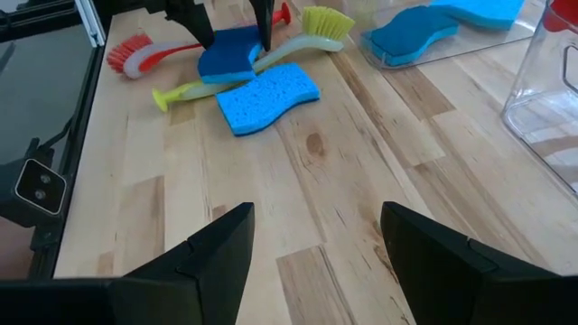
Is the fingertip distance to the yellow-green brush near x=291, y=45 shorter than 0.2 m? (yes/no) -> no
